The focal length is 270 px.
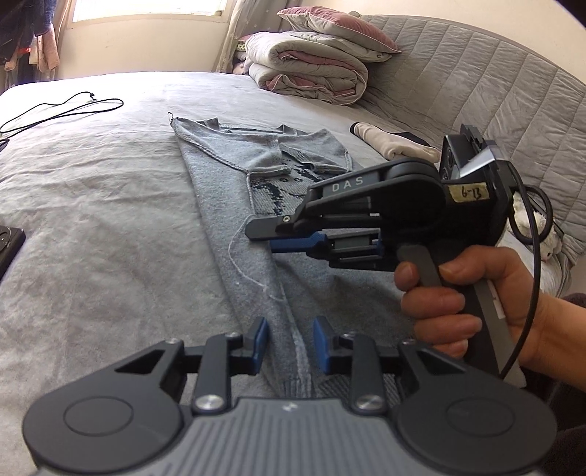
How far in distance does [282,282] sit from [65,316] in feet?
0.558

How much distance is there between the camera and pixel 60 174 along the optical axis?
25.9 centimetres

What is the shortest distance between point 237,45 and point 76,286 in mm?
2468

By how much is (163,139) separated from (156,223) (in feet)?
0.795

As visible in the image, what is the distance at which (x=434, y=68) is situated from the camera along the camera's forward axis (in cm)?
86.2

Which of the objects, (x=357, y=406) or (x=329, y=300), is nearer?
(x=357, y=406)

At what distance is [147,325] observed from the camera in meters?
0.163

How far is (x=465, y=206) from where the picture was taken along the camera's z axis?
0.456 ft

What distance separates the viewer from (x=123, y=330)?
0.153 m

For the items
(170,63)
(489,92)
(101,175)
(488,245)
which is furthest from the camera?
(170,63)

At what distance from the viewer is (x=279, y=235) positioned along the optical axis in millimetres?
202

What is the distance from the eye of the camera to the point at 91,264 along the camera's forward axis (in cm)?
18.0

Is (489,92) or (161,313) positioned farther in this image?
(489,92)

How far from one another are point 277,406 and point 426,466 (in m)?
0.037

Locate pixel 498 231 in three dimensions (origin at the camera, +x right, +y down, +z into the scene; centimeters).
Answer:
(13.3, -1.7, 13.6)

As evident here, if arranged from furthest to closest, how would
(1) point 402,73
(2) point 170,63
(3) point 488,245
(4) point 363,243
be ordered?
1. (2) point 170,63
2. (1) point 402,73
3. (4) point 363,243
4. (3) point 488,245

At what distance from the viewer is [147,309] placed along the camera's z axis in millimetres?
172

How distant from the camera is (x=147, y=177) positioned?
294 millimetres

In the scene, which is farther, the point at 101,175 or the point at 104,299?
the point at 101,175

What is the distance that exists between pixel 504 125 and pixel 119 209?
111.2 centimetres

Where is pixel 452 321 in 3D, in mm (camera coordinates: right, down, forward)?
(94, 37, 134)

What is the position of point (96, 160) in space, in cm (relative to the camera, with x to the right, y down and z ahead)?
(-27.5, -14.0, 30.2)
